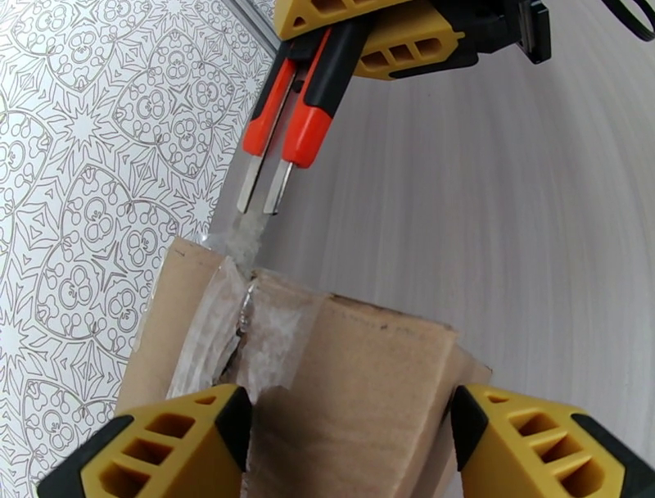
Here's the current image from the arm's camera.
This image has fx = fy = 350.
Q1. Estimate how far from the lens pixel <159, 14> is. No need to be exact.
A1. ~36 centimeters

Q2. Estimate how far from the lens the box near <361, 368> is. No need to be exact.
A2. ~8 centimeters

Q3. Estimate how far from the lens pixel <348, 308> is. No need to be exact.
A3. ~9 centimeters

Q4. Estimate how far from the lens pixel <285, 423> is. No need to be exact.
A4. ~9 centimeters

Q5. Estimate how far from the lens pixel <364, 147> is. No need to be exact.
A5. ~35 centimeters

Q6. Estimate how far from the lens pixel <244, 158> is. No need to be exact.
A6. ~45 centimeters

